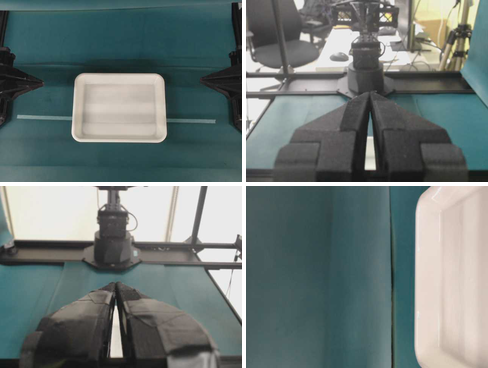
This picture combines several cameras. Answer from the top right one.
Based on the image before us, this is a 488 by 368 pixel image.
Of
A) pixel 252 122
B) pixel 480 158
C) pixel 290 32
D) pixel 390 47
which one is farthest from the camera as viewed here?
pixel 290 32

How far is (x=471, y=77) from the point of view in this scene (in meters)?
0.860

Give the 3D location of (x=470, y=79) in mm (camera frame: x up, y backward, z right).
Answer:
(53, -870, 370)

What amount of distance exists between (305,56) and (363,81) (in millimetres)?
1416

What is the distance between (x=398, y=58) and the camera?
1289 mm

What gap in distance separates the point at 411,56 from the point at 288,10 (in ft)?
5.111

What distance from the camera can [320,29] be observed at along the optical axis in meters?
3.249

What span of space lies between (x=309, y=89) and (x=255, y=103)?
176 millimetres

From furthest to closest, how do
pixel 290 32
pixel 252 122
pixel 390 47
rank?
pixel 290 32, pixel 390 47, pixel 252 122

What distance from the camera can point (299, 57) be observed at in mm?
2040

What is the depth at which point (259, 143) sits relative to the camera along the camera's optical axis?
0.605 metres

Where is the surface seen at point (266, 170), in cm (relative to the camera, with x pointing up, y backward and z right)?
(-16.1, -52.3, -21.1)

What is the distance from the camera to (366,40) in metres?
0.718

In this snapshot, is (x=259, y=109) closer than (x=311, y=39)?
Yes

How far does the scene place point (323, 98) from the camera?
0.804 m

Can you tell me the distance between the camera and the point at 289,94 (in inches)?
32.37

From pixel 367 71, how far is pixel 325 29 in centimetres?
275.5

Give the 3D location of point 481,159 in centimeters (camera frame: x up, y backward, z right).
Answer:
(-14.8, -55.5, 26.3)

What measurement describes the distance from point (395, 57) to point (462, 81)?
0.446 metres

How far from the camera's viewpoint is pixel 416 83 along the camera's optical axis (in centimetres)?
90.0

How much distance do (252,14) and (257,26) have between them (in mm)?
109

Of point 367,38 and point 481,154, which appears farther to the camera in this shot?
point 367,38

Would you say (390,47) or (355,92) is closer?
(355,92)
